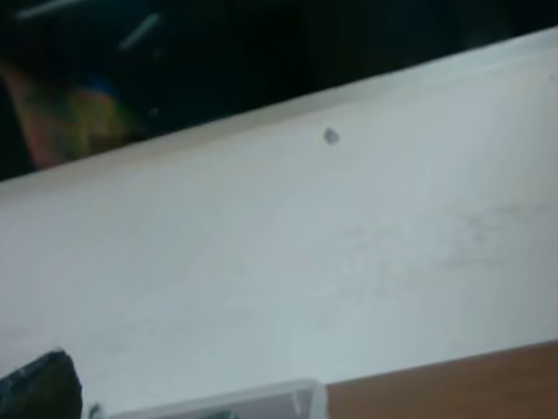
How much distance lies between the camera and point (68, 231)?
70.7 cm

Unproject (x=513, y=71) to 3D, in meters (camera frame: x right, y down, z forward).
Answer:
(0.286, -0.168, 0.567)

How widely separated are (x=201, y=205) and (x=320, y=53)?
25.6 centimetres

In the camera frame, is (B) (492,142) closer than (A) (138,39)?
Yes

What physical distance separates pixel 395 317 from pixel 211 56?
1.381ft

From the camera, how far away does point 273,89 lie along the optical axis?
0.62 metres

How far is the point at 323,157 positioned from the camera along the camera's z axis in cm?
62.7

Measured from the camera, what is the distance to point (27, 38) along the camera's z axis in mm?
671

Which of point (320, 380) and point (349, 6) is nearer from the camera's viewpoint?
point (349, 6)

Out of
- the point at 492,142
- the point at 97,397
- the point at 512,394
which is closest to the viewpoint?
the point at 512,394

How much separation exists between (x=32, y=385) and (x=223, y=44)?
23.39 inches

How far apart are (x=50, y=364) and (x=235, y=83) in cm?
57.5

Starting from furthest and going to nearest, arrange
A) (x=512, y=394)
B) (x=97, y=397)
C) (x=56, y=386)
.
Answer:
(x=97, y=397) → (x=512, y=394) → (x=56, y=386)

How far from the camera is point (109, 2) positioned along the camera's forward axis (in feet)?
2.11

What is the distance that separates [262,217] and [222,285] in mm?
112

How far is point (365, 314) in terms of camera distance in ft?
2.13

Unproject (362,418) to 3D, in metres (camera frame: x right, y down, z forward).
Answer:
(0.102, 0.251, 0.582)

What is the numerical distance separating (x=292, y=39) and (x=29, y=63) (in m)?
0.36

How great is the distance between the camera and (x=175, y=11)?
2.060 ft

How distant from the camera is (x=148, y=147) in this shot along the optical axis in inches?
26.23

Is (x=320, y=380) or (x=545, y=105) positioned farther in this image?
(x=320, y=380)

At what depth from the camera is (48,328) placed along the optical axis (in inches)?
29.03

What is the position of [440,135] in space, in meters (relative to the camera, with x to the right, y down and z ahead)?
(0.204, -0.093, 0.596)
